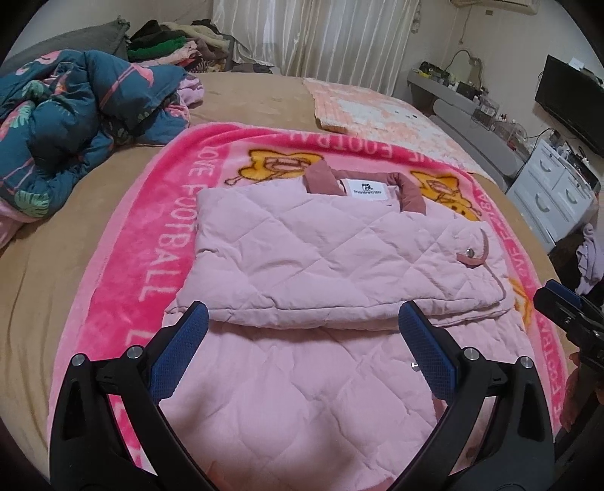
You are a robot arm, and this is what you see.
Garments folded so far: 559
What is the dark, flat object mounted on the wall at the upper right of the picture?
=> It is a flat-screen television.
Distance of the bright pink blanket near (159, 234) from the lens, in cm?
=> 31.1
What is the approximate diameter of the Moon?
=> About 3,475 kilometres
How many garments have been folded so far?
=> A total of 559 garments have been folded so far.
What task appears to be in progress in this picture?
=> A quilted garment appears to be being folded on a bed.
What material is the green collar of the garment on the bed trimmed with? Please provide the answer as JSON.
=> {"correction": "The collar is not green; it is a brownish-pink colour."}
